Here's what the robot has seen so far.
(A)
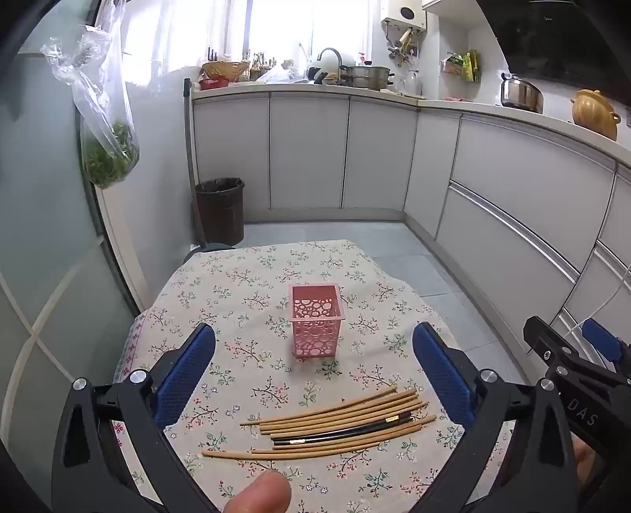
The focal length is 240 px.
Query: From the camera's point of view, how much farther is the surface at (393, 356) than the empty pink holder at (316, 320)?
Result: 5.7 centimetres
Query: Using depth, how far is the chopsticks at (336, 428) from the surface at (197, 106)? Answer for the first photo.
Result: 136.2 centimetres
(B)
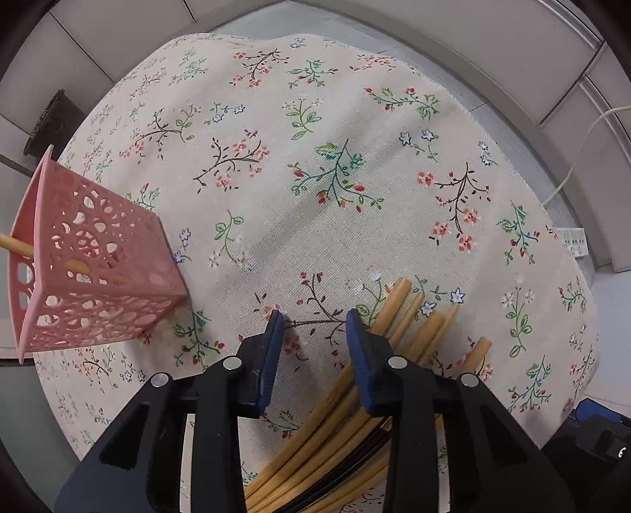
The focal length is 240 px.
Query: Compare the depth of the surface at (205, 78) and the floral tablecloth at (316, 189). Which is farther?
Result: The surface at (205, 78)
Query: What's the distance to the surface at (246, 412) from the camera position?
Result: 6.4 centimetres
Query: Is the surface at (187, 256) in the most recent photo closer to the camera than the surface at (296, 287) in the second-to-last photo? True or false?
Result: True
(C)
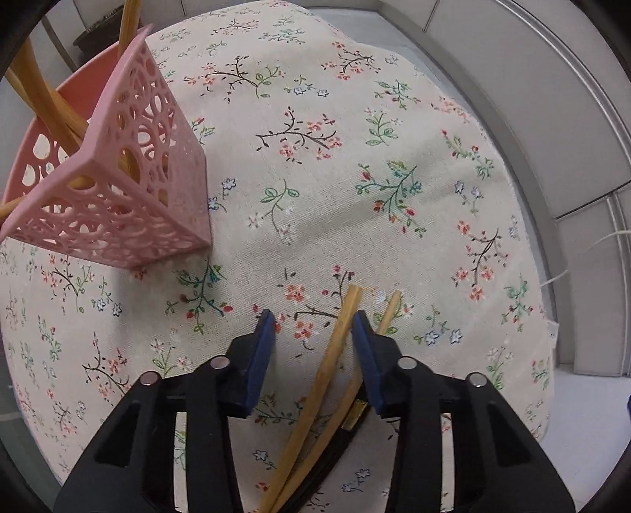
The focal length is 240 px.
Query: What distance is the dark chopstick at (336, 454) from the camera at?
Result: 10.6 centimetres
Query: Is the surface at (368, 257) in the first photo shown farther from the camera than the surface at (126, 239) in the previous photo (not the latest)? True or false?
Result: True
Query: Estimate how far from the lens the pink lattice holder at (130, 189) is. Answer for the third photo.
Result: 5.4 centimetres
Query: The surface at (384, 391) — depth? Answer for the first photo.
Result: 31.9 centimetres
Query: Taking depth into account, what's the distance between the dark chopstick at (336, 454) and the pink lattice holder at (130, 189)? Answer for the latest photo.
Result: 15.7 centimetres
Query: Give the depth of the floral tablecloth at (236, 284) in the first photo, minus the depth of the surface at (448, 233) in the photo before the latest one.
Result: 39.2 centimetres
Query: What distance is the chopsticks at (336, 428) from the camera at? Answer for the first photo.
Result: 27.3 centimetres
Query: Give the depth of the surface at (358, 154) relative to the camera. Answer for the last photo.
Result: 14.2 centimetres
